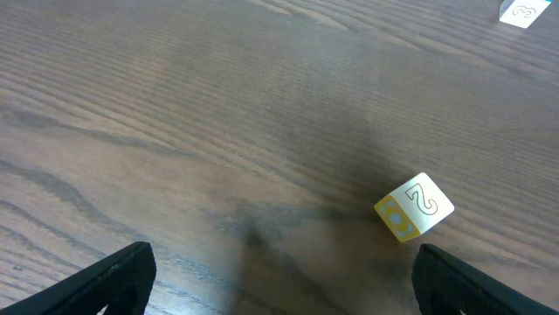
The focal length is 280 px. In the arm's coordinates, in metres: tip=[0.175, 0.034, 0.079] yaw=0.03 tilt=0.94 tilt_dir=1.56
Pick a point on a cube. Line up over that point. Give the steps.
Cube: at (416, 206)
Where the gripper would land: (270, 280)
Gap right in the picture: about 0.086 m
Gap up in the picture: about 0.039 m
Picture right, in the arm's axes = (cos(yaw), sin(yaw)) = (cos(0.03), sin(0.03)) = (1.000, 0.030)
Picture up, in the arm's axes = (-sin(yaw), cos(yaw)) = (-0.030, 1.000)
Move = gap right * picture right + gap up * picture up = 0.086 * (1.000, 0.030) + 0.039 * (-0.030, 1.000) = (0.085, 0.042) m
Target = tip + move = (0.175, 0.034) + (0.085, 0.042) = (0.260, 0.076) m
Distance to move = sqrt(0.085^2 + 0.042^2) = 0.095 m
Lined up before moving (within 0.02 m)? 0.095 >= 0.02, so no
